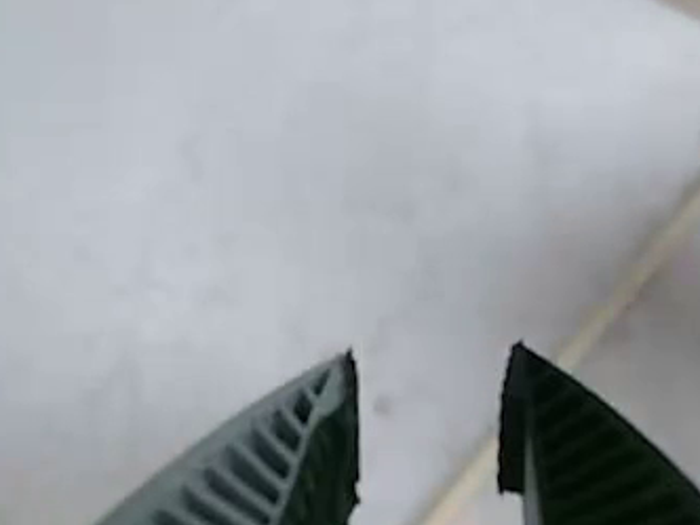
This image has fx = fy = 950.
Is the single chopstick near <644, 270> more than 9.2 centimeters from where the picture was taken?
Yes

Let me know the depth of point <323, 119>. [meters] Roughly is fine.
~0.27 meters

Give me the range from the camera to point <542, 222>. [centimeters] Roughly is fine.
~24 centimeters

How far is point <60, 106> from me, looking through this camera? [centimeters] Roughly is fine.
~29 centimeters

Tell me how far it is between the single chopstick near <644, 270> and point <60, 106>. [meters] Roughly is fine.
~0.18 meters

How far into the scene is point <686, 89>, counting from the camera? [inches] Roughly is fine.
~10 inches

